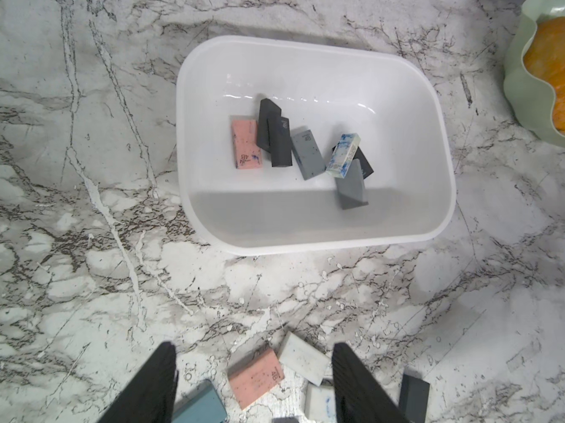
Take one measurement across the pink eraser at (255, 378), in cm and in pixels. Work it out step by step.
Physical size ~ 2.6 cm
Edge pixels: (247, 366), (266, 392)
Size in the image = sqrt((266 - 247)**2 + (392 - 366)**2) = 32 px
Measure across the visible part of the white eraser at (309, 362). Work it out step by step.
Physical size ~ 4.4 cm
Edge pixels: (282, 345), (324, 372)
Size in the image = sqrt((324 - 282)**2 + (372 - 345)**2) = 50 px
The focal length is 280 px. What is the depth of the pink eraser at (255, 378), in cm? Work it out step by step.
Distance = focal length * physical size / size in the image = 280 * 2.6 / 32 = 22.8 cm
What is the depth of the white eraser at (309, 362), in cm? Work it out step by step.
Distance = focal length * physical size / size in the image = 280 * 4.4 / 50 = 24.6 cm
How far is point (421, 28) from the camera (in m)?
0.361
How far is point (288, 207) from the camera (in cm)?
27.3
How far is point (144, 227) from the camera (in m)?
0.240
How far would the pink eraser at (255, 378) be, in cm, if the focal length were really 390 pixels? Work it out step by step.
Distance = focal length * physical size / size in the image = 390 * 2.6 / 32 = 31.7 cm
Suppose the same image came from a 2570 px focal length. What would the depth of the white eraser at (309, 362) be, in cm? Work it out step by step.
Distance = focal length * physical size / size in the image = 2570 * 4.4 / 50 = 226.2 cm
